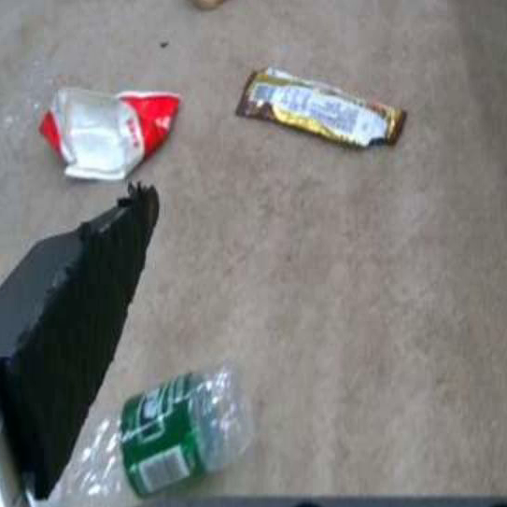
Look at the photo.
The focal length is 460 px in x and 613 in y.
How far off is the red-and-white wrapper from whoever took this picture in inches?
21 inches.
